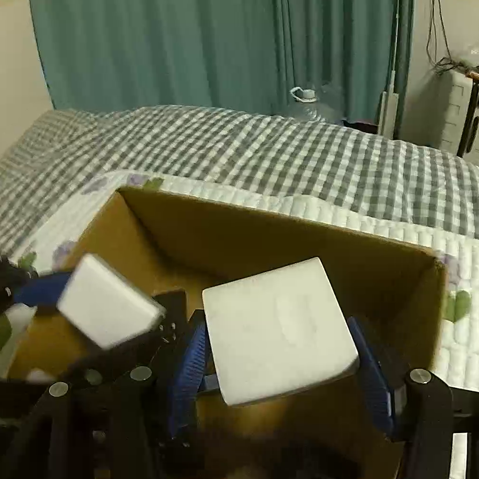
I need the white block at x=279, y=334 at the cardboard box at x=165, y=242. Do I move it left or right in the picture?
Left.
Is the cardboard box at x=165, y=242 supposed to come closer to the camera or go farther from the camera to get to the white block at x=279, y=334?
Closer.
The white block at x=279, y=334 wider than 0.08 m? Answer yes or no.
No.
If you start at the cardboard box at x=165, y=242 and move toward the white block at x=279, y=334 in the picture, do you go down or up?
Down.
